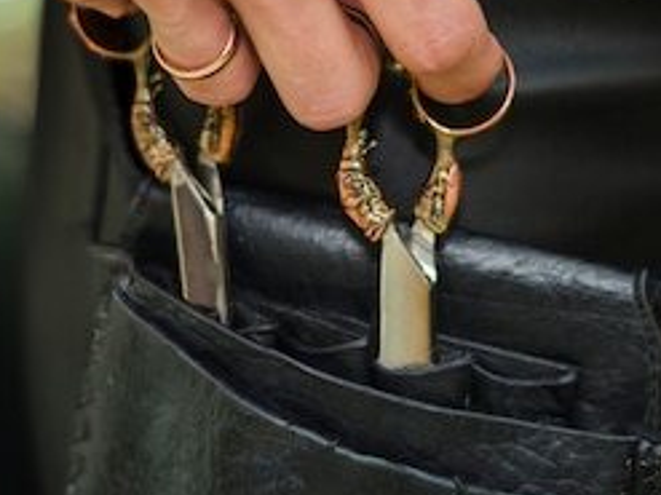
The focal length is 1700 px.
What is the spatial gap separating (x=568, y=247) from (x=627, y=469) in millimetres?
81

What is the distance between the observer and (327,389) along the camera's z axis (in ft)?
1.82

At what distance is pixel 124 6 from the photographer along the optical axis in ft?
1.75

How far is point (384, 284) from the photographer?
56 centimetres

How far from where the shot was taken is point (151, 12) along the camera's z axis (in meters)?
0.51

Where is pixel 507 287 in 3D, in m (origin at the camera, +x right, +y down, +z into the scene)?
(0.06, 0.01, 0.57)

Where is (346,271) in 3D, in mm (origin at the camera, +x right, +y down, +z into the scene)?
(5, 8, 571)

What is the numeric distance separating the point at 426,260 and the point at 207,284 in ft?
0.26

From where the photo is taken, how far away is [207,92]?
0.54 m

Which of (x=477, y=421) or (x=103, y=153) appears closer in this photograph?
(x=477, y=421)

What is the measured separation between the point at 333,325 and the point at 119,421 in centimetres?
9

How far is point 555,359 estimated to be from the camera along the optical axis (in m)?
0.57

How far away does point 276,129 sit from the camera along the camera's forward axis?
58cm

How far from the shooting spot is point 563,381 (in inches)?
22.2

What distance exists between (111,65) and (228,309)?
100 millimetres

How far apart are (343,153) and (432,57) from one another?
0.19 feet

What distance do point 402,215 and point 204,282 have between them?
73mm

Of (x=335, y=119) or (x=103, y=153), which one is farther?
(x=103, y=153)

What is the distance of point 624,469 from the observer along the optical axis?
0.55 meters

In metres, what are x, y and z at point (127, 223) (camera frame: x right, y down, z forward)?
(-0.07, -0.01, 0.62)
